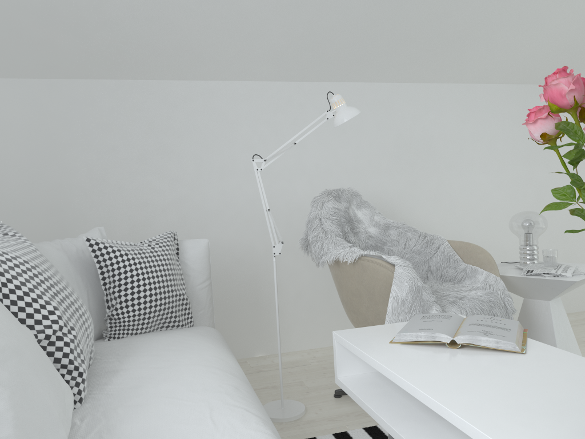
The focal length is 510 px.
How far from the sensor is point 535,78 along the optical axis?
11.3ft

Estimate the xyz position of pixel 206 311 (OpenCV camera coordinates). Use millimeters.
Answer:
(-375, 400, 2208)

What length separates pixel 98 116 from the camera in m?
2.74

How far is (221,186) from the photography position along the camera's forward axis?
9.61ft

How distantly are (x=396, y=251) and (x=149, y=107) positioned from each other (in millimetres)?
1555

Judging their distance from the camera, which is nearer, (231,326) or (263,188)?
(263,188)

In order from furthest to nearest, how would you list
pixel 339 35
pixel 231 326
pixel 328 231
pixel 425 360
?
pixel 231 326, pixel 339 35, pixel 328 231, pixel 425 360

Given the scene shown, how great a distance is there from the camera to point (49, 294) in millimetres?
1307

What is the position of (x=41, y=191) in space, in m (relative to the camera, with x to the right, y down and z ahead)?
(-1.32, -0.15, 2.67)

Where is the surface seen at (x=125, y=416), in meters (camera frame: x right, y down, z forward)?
(-0.38, 0.45, 1.16)

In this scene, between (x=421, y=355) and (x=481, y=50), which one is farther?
(x=481, y=50)

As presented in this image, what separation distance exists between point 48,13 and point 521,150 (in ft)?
9.76

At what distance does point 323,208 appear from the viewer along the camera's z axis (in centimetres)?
245

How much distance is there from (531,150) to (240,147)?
6.69 feet

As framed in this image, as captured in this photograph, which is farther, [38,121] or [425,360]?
[38,121]

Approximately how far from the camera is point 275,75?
2.96m

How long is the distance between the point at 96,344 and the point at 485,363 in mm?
1271

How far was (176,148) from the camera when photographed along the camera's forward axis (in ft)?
9.37

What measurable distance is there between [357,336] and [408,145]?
6.68 ft

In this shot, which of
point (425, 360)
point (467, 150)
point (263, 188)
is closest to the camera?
point (425, 360)

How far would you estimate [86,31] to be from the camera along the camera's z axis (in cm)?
246

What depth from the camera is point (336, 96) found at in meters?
2.21

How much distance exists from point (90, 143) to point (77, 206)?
1.14 ft
